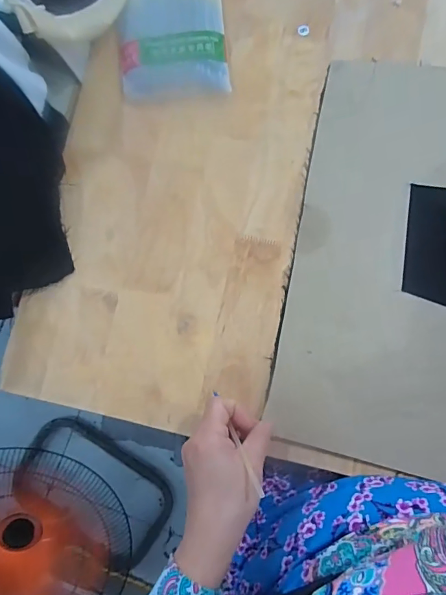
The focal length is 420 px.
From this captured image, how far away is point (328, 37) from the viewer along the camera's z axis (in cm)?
45.8

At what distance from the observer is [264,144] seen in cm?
44.9

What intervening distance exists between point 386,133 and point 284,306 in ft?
0.695

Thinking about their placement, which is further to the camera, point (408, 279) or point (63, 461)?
point (63, 461)

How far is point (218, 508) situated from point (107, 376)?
182 millimetres

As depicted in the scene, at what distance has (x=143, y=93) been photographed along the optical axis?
18.22 inches

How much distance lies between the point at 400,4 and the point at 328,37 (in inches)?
3.40

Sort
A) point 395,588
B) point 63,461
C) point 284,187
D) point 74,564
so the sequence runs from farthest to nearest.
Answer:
point 63,461 > point 74,564 > point 284,187 > point 395,588

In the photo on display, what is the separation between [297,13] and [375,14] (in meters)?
0.085

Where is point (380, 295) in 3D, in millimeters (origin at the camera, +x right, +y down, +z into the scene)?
(153, -1, 401)

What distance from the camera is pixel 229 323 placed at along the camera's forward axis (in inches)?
16.73

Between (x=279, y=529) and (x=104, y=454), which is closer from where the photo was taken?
(x=279, y=529)

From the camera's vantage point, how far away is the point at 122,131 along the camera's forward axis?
46.6 centimetres

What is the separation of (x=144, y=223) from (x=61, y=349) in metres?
0.154

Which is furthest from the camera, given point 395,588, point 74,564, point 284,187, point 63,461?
point 63,461

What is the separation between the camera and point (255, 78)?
1.507 ft

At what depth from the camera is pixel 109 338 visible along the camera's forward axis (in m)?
0.440

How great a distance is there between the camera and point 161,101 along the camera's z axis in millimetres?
461

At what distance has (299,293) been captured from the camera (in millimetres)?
413

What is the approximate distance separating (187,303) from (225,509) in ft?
0.648

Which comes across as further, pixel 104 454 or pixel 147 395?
pixel 104 454

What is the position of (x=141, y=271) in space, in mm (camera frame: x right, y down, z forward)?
(-83, -26, 445)

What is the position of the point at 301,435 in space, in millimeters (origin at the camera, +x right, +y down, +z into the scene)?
(74, 130, 389)
